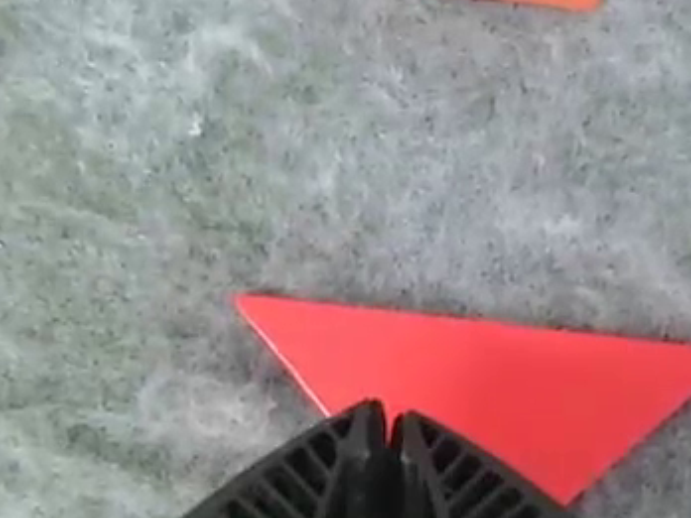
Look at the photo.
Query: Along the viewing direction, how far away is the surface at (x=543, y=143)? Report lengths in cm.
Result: 18
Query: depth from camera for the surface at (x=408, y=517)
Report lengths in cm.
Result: 12
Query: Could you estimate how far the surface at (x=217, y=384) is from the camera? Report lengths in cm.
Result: 17
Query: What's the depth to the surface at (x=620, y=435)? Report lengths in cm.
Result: 16
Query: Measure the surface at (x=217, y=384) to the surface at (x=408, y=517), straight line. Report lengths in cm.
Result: 6
